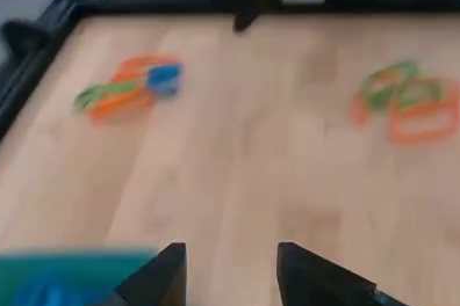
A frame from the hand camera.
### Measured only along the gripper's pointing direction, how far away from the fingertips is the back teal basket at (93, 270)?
12.6 cm

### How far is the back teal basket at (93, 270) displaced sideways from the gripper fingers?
left: 8.2 cm

